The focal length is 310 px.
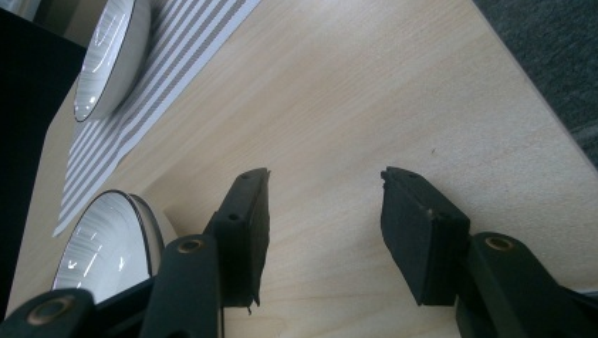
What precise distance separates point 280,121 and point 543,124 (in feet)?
0.377

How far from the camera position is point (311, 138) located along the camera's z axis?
0.500ft

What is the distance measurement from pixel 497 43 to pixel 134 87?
361mm

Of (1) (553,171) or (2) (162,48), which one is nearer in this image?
(1) (553,171)

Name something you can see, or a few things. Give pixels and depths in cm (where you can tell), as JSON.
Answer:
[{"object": "white bowl", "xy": [114, 56]}, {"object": "grey-and-white striped mat", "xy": [161, 77], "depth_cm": 30.2}]

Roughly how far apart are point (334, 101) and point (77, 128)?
20.60 inches

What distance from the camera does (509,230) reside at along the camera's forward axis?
9.2 centimetres

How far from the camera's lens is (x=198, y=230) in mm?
200

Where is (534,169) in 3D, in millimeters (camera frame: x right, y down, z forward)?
(70, 0, 91)

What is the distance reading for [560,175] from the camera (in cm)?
8.7

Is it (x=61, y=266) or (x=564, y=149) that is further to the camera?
(x=61, y=266)

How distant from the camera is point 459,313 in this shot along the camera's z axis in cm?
7.0

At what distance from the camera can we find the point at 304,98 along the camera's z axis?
0.531 ft

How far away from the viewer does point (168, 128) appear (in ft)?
0.875

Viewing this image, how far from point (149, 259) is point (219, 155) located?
82 millimetres

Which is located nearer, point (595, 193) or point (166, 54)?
point (595, 193)

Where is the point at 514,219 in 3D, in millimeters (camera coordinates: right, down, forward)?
(64, 15, 91)

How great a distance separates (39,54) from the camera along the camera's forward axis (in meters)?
1.237
